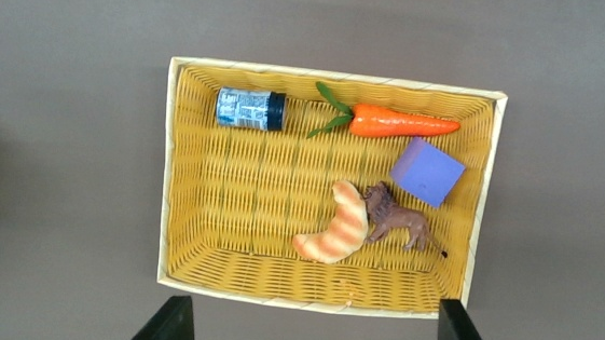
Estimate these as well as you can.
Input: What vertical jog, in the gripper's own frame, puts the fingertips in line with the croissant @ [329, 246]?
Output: It's 0.099 m down in the gripper's frame.
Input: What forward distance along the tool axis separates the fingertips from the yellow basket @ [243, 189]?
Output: 0.393 m in the pointing direction.
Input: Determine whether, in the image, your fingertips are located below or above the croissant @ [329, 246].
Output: The fingertips appear below the croissant @ [329, 246] in the image.
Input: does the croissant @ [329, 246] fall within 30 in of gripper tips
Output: yes
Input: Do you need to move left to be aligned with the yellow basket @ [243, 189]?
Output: yes
